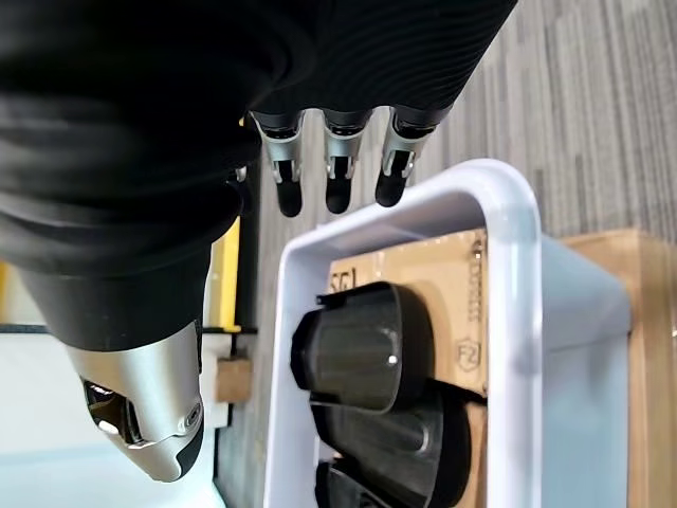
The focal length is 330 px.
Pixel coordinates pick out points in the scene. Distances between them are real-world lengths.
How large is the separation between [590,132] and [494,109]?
200 millimetres

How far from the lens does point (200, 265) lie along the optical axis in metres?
0.070

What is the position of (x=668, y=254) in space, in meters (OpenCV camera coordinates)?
(0.427, -0.019, 0.408)

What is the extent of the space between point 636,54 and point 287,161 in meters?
0.664

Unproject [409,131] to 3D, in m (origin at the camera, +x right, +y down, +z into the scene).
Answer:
(0.035, -0.055, 0.133)

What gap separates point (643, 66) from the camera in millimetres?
492

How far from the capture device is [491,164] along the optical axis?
0.258 meters

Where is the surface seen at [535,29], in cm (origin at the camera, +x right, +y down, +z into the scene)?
(40.7, -46.1, 63.6)

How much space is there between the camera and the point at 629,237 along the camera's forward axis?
0.380m

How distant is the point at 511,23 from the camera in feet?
2.226

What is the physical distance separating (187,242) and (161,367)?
0.109 feet

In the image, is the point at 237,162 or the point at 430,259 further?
the point at 430,259

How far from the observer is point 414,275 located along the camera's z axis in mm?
347

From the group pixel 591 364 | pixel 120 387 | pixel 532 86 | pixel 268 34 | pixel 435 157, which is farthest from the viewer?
pixel 435 157

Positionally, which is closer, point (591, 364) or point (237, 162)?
point (237, 162)

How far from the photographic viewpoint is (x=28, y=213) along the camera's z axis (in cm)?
4.9

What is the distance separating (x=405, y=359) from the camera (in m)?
0.306

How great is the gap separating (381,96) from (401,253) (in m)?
0.288

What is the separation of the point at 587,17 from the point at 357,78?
76.1 cm

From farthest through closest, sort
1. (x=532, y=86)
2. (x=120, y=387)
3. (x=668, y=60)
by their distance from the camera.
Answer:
(x=532, y=86), (x=668, y=60), (x=120, y=387)

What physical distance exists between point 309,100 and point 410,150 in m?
0.071

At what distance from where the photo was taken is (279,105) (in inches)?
3.60

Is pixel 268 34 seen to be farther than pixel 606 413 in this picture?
No
